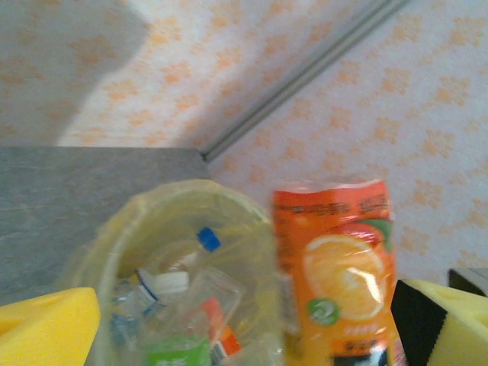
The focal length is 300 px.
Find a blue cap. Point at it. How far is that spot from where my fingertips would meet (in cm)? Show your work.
Where the fingertips would meet: pixel (244, 294), depth ≈ 9.4 cm
Blue cap: pixel (209, 240), depth ≈ 36.4 cm
Forward = object depth − fingertip depth = 36.4 − 9.4 = 27.0 cm
Right of the fingertips ≈ -3.9 cm
Down from the fingertips ≈ 3.4 cm
Distance = √(forward² + right² + down²) = √(27.0² + (-3.9)² + 3.4²) = 27.5 cm
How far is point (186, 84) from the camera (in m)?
0.537
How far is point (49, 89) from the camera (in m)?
0.409
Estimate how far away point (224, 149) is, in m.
0.811
